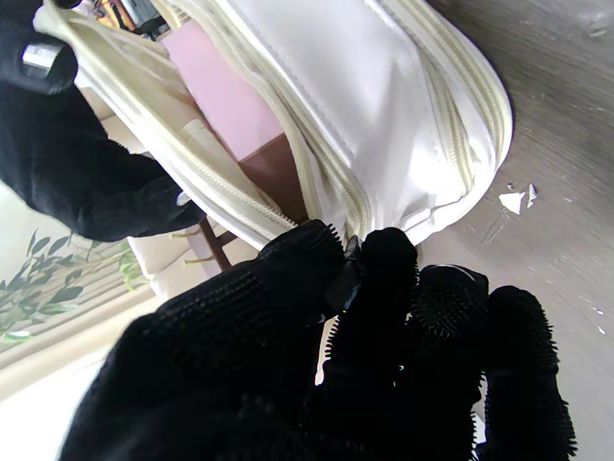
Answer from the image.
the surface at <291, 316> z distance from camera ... 8.7 centimetres.
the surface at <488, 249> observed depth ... 21.5 centimetres.
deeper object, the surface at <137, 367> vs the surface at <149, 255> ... The surface at <149, 255>.
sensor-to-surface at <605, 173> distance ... 12.2 centimetres.
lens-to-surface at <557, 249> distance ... 16.3 centimetres.
